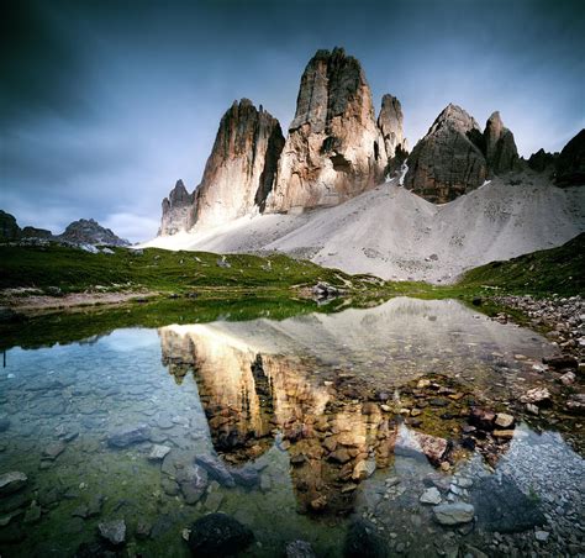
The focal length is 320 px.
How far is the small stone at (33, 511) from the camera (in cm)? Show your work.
Edges: (33, 500), (33, 523)
True span ≈ 35.6 cm
Span in the image = 523 − 500 = 23 px
Depth = focal length × true span ÷ span in the image = 320 × 35.6 ÷ 23 = 495.3 cm
